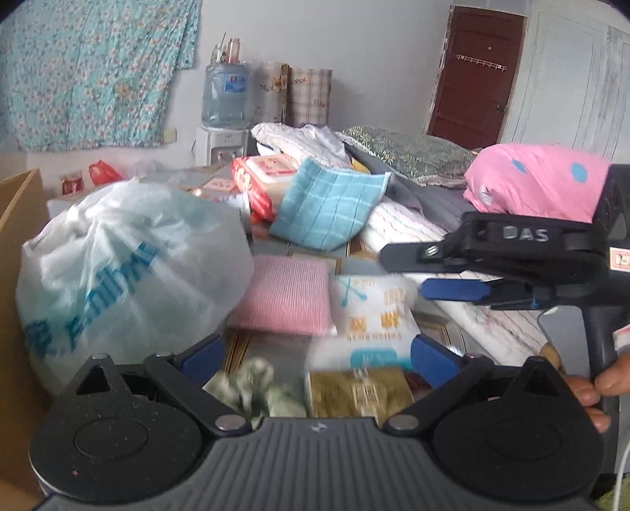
[request] The blue cloth at column 325, row 208 less wide than 6 centimetres?
[reply] no
[request] Tell me which of the blue cloth at column 325, row 208 and the stuffed white plastic bag at column 141, row 270 sits nearer to the lens.
[reply] stuffed white plastic bag
